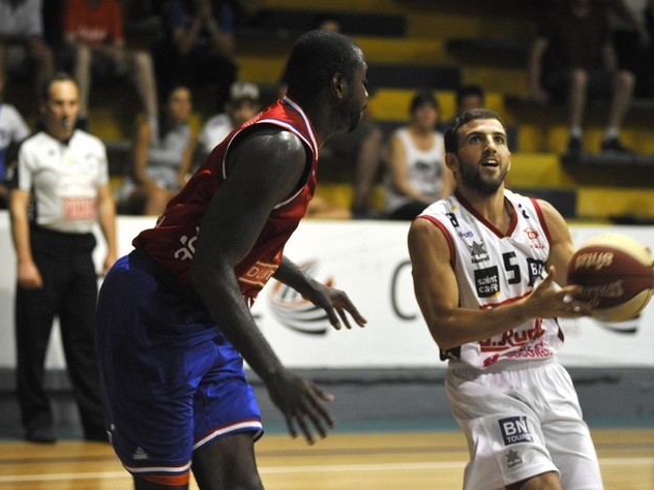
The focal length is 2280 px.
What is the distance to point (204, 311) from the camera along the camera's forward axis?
6.55 m

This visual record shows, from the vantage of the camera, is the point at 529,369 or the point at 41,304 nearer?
the point at 529,369

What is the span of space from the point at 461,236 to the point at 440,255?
0.15 metres

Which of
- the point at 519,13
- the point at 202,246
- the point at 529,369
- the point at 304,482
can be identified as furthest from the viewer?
the point at 519,13

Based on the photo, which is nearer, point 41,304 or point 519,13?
point 41,304

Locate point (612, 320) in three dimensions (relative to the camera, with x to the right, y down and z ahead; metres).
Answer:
(0.96, 0.26, 7.67)

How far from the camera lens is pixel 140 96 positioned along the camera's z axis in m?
19.5

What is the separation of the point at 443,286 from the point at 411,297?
27.1 feet

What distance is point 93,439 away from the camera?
1426 cm

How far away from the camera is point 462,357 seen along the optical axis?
8018 mm

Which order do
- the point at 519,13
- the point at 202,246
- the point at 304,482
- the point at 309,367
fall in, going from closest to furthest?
1. the point at 202,246
2. the point at 304,482
3. the point at 309,367
4. the point at 519,13

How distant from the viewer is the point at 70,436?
1459 cm

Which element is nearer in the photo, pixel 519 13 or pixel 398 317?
pixel 398 317

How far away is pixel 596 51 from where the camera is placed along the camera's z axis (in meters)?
22.6

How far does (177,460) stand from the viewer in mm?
6455

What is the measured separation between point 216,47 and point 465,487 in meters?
12.9

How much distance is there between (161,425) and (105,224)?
317 inches

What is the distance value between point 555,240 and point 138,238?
2188 millimetres

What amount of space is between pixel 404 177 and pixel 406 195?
17 cm

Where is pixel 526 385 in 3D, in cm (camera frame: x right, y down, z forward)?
(68, 48, 780)

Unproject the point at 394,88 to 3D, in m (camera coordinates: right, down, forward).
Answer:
(0.69, -1.59, 23.07)

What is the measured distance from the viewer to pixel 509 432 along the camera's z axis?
7558mm

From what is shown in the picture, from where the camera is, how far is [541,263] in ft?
27.0
